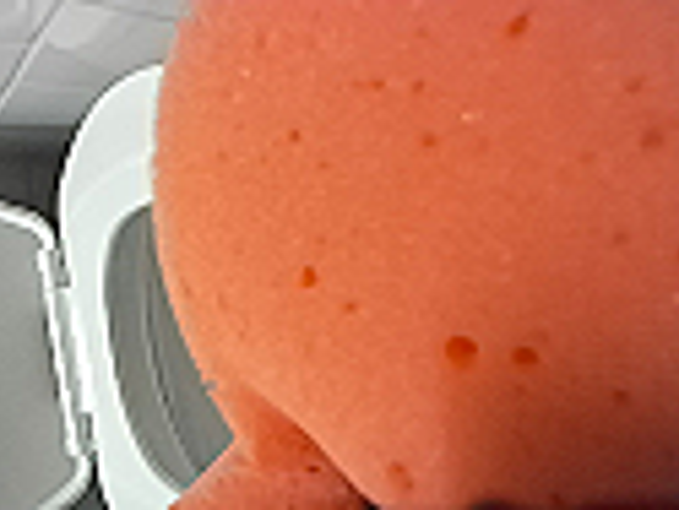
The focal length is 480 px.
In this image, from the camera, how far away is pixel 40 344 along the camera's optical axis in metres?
0.481

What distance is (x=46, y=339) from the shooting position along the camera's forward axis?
482 millimetres

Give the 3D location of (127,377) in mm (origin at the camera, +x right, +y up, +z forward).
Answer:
(-198, -114, 442)

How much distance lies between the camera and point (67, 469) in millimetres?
458

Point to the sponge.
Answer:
(480, 246)

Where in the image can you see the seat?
(100,203)

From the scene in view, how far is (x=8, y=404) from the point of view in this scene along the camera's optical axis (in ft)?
1.523

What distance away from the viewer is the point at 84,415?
466mm

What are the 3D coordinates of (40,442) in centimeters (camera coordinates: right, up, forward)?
(-29.3, -18.4, 46.1)

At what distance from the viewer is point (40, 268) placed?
48.6 cm

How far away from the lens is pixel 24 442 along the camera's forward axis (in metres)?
0.458

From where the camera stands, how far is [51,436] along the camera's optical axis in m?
0.465
